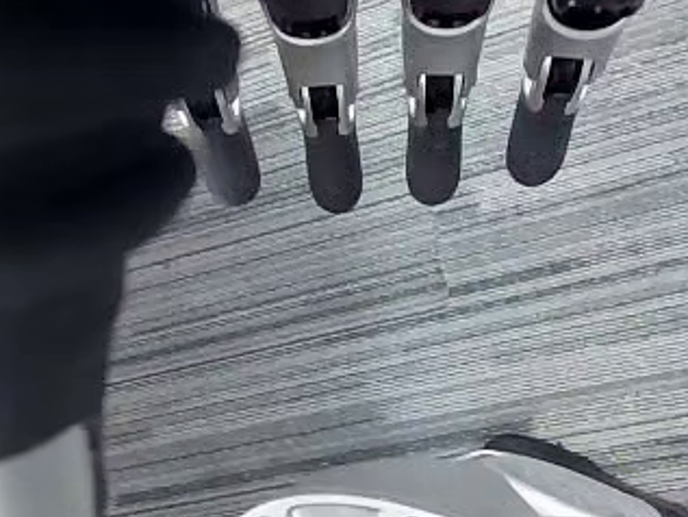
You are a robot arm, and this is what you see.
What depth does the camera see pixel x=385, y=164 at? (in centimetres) 67.0 cm
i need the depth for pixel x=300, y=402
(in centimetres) 64.2 cm
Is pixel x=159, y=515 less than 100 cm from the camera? yes
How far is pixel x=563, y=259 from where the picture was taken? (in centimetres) 60.1 cm
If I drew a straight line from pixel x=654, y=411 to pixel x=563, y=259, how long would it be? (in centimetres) 15.4 cm
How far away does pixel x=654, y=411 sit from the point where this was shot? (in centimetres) 55.0 cm
